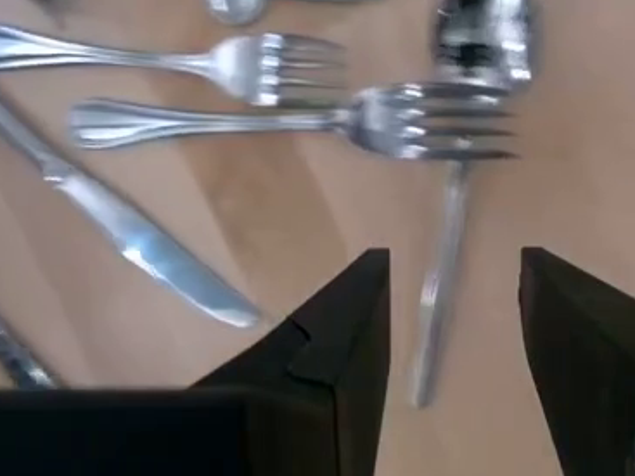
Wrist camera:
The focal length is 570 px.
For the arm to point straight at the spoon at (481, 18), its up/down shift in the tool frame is 43 millimeters up.
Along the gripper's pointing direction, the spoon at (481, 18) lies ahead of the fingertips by 100 millimeters.
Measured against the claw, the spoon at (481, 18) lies right.
